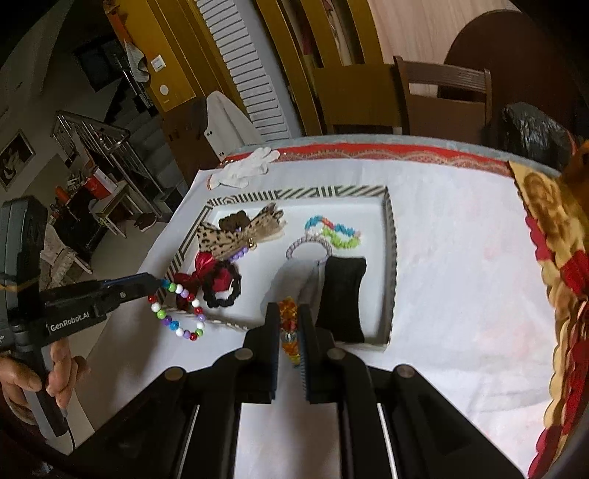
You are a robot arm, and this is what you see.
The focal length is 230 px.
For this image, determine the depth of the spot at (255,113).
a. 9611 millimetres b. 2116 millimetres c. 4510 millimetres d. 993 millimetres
d
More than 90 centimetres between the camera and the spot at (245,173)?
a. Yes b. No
b
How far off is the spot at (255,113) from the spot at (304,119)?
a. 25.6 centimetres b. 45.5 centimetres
a
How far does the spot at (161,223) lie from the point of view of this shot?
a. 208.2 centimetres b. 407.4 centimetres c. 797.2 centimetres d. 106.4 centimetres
a
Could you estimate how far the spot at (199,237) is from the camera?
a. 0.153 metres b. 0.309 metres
b
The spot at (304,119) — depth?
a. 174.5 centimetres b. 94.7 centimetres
b
